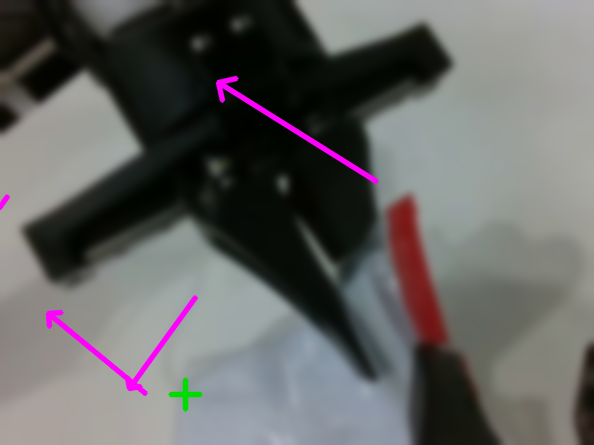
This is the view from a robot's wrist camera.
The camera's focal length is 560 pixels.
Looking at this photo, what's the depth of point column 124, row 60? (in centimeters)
15.5
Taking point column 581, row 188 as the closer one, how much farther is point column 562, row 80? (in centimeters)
4.4
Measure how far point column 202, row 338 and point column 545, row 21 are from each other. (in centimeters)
29.2
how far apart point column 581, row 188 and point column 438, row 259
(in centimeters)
7.6
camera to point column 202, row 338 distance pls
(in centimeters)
34.2
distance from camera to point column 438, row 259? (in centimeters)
29.5
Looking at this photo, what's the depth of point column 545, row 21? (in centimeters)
35.9
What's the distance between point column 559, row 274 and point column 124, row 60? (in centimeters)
20.9
